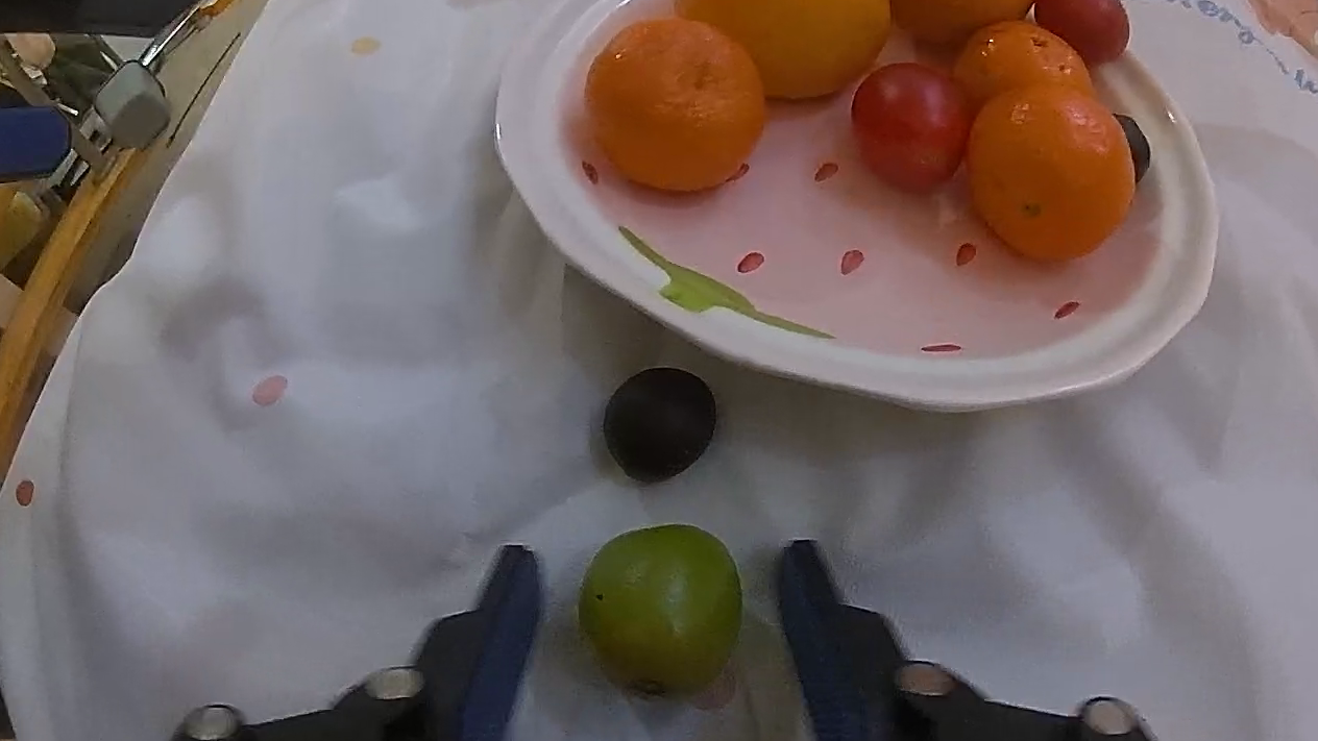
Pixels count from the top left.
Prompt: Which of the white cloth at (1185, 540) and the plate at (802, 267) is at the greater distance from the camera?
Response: plate

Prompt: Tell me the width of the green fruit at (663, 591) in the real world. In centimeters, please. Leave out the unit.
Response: 2.7

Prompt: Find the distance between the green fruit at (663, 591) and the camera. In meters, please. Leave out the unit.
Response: 0.100

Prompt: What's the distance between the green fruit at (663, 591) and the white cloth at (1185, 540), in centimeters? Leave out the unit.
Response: 10.8

